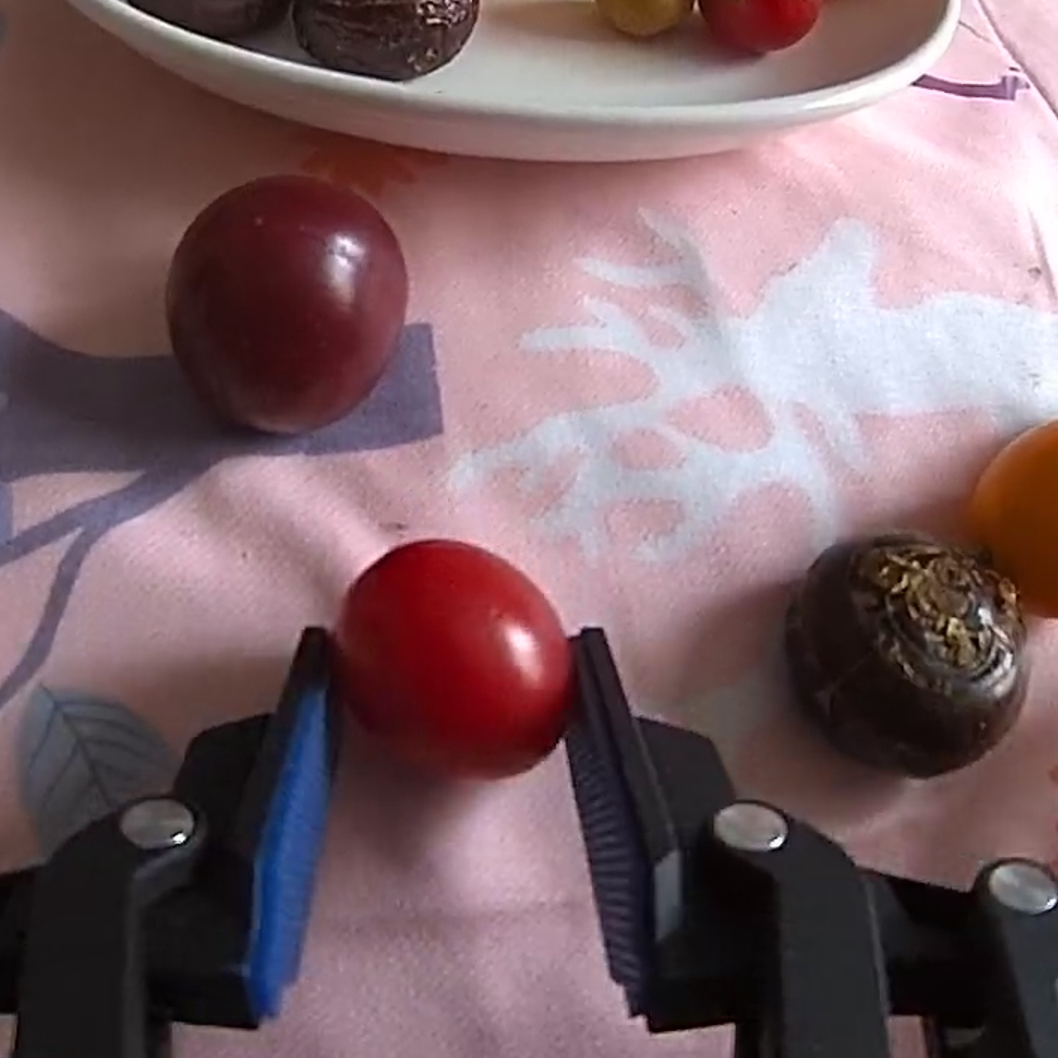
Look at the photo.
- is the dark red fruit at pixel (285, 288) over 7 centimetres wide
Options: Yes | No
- No
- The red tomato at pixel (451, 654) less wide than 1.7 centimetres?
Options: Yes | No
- No
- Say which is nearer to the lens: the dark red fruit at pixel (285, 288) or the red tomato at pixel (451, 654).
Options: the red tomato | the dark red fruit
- the red tomato
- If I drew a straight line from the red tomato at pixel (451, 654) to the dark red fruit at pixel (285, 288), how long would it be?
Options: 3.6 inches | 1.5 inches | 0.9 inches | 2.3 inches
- 2.3 inches
